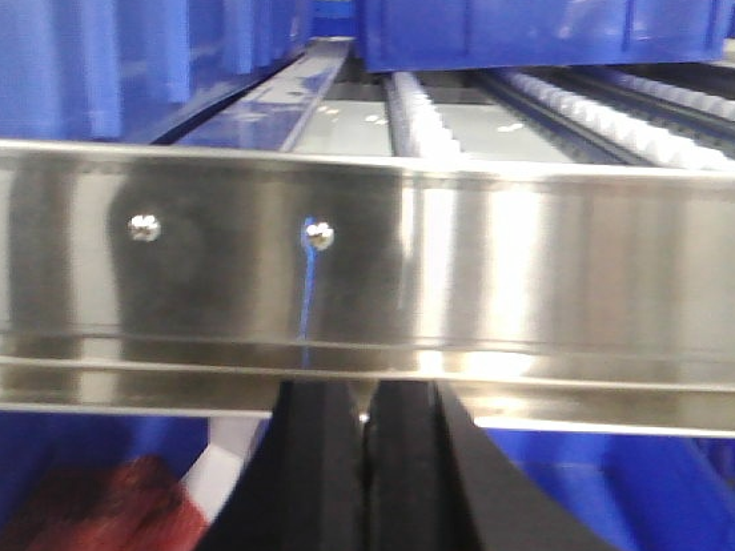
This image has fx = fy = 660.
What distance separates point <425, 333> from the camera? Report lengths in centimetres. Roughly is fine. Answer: 21
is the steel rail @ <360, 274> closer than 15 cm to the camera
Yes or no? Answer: no
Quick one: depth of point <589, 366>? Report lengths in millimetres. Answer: 233
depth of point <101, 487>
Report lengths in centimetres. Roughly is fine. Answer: 81
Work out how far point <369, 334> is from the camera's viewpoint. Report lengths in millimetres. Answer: 212
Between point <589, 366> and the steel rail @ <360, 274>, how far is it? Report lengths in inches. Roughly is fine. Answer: 3
